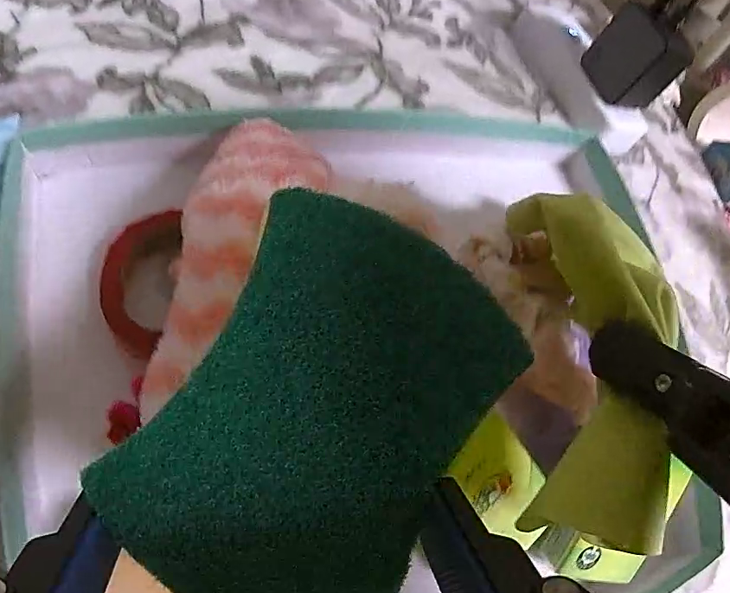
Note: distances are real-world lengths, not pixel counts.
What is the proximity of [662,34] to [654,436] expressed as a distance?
0.239m

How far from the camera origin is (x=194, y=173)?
0.716ft

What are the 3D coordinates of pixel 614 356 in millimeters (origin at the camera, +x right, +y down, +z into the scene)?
(76, 16, 147)

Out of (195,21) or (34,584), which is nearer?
(34,584)

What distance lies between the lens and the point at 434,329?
0.121 meters

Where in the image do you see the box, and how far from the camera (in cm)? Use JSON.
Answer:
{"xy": [7, 309], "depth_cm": 15.2}

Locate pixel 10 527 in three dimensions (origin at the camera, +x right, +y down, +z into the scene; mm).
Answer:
(-105, 69, 123)

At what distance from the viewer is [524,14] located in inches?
13.20

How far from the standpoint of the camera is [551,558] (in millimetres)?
181

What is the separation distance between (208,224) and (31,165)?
0.103 metres

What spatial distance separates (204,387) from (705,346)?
1.019ft

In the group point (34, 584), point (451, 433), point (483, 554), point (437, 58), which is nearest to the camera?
point (34, 584)

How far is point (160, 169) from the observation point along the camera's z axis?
0.702 ft

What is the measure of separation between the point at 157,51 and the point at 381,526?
257 mm

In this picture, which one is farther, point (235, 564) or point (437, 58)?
point (437, 58)

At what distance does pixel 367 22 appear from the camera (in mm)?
304

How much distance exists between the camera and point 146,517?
0.298ft

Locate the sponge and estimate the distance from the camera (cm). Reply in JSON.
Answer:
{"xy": [304, 437], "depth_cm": 10.4}

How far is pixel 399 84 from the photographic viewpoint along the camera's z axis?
11.26 inches
